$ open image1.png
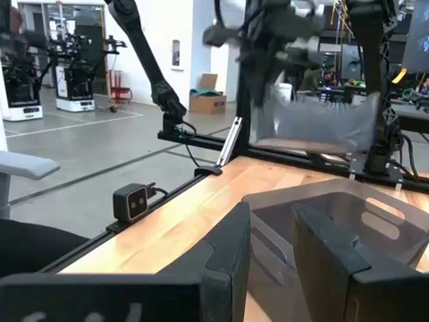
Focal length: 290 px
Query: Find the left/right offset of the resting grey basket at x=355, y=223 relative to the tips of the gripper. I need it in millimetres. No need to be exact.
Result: Right: 145 millimeters.
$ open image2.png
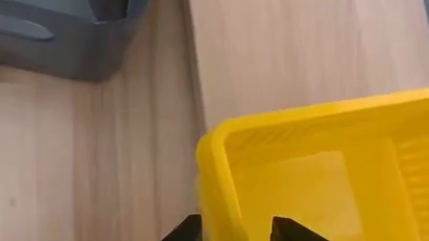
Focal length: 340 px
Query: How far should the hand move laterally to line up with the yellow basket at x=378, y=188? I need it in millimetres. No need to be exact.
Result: Right: 87 millimeters.
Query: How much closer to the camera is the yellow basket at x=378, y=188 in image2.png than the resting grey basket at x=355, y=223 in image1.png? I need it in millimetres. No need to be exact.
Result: 223 millimeters.
